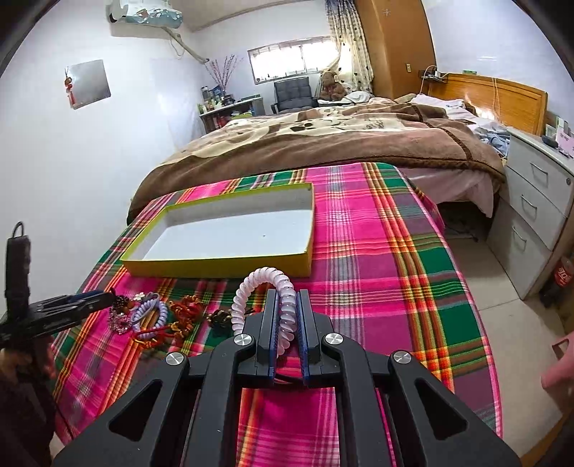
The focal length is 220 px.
how far away is the surface at column 189, row 298 from the box near column 215, row 264 0.046 m.
how far away is the surface at column 188, row 107 from the brown blanket near column 323, row 144 2.224 m.
how far away is the surface at column 168, row 134 from the surface at column 330, row 194 2.198 m.
how far away is the surface at column 414, row 234 from the surface at column 173, row 173 0.924 m.
What is the distance between the camera and the box near column 215, row 264? 0.227 m.
What's the camera's distance to the brown blanket near column 323, row 144? 0.782 m.
checking depth order, the surface at column 173, row 173 or the surface at column 414, row 234 nearer the camera? The surface at column 414, row 234.
